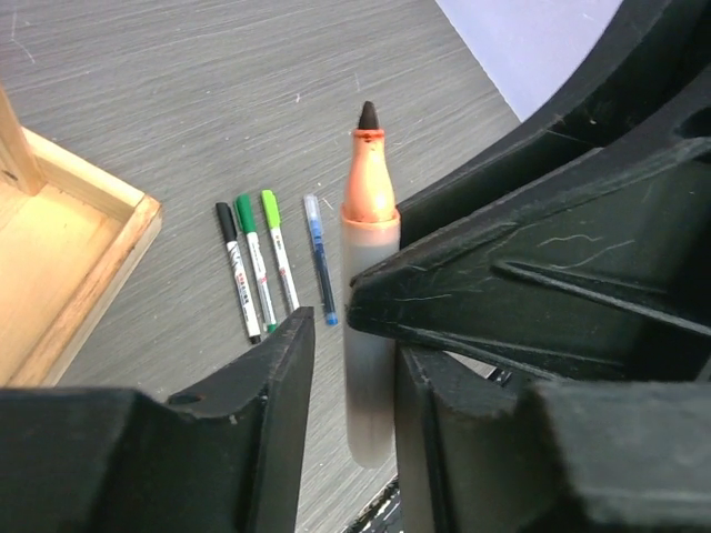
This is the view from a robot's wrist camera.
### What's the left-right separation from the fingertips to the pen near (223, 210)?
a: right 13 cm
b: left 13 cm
b

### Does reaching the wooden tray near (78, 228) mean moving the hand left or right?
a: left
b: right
a

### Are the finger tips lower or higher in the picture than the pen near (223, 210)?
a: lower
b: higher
a

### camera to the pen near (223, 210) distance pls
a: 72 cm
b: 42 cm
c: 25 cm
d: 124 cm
b

